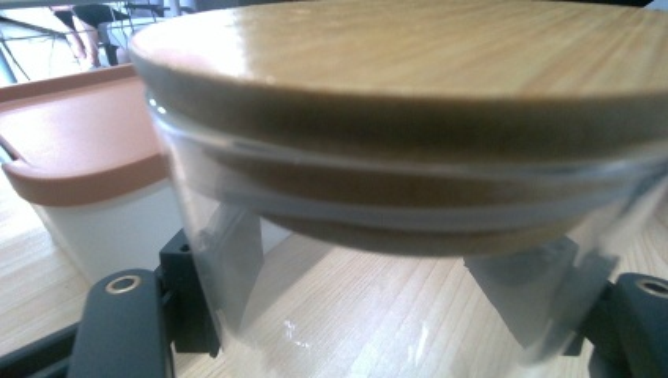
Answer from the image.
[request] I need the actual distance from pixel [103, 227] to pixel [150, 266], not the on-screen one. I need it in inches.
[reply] about 1.4 inches
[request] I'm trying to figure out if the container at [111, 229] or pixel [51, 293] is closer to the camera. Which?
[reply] the container at [111, 229]
